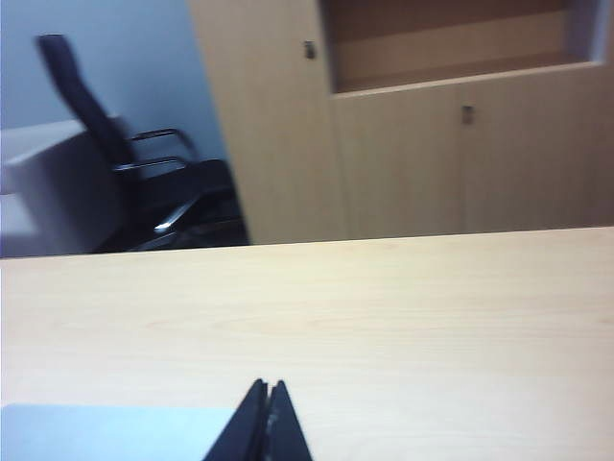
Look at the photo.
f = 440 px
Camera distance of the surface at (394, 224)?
6.7 ft.
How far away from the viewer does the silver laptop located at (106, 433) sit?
1.4 ft.
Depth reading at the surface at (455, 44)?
6.7 ft.
